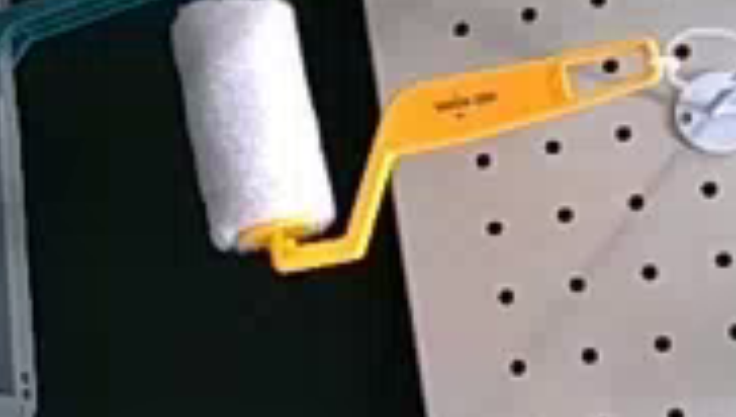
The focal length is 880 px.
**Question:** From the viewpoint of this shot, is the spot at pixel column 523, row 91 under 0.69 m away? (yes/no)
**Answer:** Yes

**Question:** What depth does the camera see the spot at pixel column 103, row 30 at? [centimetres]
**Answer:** Approx. 43.5 cm

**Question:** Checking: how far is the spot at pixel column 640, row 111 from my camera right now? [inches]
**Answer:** Approx. 14.1 in

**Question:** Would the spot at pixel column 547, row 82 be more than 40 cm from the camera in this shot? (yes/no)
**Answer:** No

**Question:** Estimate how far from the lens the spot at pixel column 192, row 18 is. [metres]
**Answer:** Approx. 0.297 m

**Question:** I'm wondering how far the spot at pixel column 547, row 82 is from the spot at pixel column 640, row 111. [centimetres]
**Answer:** Approx. 7.9 cm

